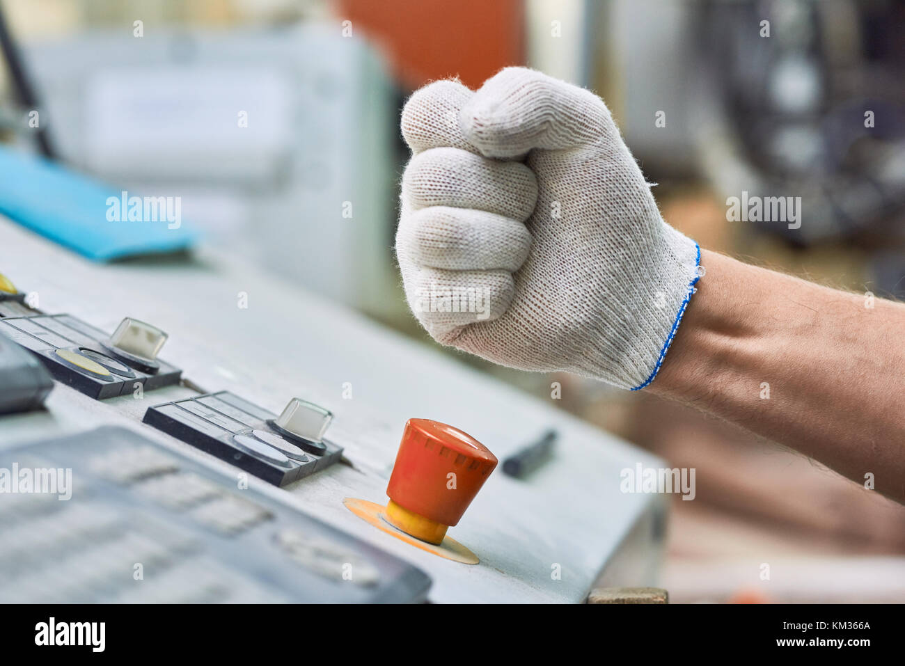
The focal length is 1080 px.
Does a 5 centimeters opening suffice to grasp the white knit glove seen at [537, 231] across its width?
Answer: no
How long is the yellow button base seen at [415, 524] please? (in cm)
Answer: 2 centimeters
What's the as-the-crow-flies distance from the yellow button base seen at [415, 524] to the white knit glove seen at [537, 231]? (in cm)
Answer: 13 centimeters
